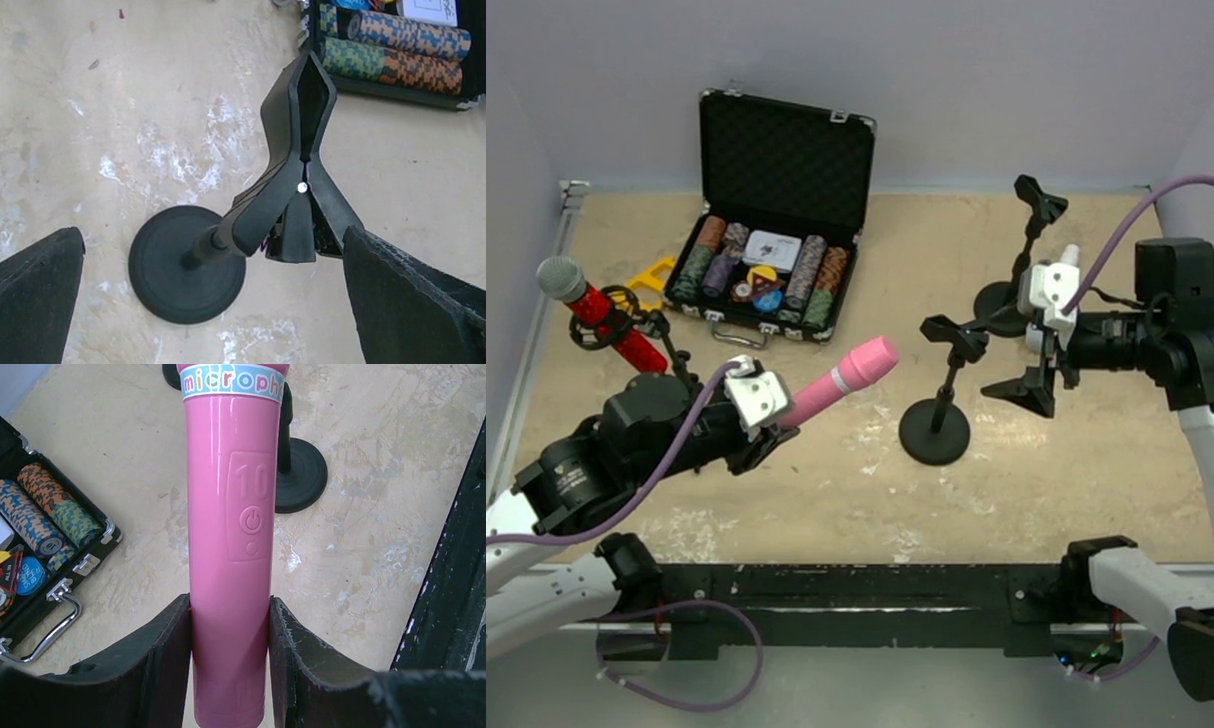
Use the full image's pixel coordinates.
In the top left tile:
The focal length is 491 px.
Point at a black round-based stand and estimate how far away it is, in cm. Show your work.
Location: (186, 280)
Edges: (155, 214), (213, 316)
Size in the image = √((213 − 155)² + (316 − 214)²) = 117 px
True size ≈ 10.9 cm
Distance from the camera = focal length × true size ÷ size in the image = 491 × 10.9 ÷ 117 = 45.7 cm
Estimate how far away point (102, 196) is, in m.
0.464
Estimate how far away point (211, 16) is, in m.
0.544
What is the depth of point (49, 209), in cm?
45.1
